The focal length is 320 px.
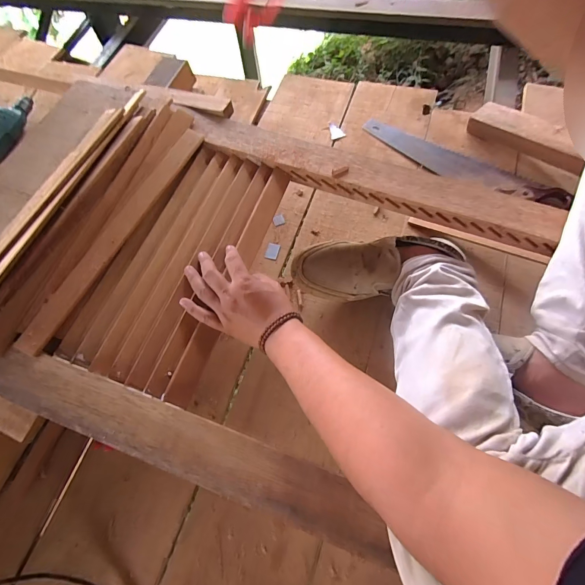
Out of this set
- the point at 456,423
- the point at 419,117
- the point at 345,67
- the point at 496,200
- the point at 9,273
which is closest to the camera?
the point at 456,423

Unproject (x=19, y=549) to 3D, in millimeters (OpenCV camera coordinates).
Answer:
(-374, 352, 434)

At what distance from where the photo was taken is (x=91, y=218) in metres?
0.447

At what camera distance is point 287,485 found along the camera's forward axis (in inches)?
13.33

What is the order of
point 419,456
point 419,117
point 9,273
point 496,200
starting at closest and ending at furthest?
point 419,456 → point 9,273 → point 496,200 → point 419,117

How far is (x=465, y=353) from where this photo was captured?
0.358 meters

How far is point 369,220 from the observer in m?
0.656

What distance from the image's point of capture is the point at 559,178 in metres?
0.654

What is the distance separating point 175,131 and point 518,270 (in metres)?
0.632

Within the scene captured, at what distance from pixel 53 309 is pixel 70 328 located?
0.101 feet

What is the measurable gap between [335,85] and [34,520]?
1.043m

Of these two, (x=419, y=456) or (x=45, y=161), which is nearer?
(x=419, y=456)

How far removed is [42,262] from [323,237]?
454 mm

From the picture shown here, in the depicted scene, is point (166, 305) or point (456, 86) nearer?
point (166, 305)

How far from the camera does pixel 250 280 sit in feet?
1.330

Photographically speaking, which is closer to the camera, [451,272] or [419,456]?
[419,456]

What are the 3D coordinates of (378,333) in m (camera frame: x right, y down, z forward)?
(0.147, 0.071, 0.556)

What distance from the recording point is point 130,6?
1167 mm

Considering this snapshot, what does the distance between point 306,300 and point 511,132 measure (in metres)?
0.535

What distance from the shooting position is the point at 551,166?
0.647m

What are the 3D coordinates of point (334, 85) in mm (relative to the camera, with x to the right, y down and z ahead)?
(105, -525, 827)

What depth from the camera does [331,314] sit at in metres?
0.579

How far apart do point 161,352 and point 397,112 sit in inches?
29.27
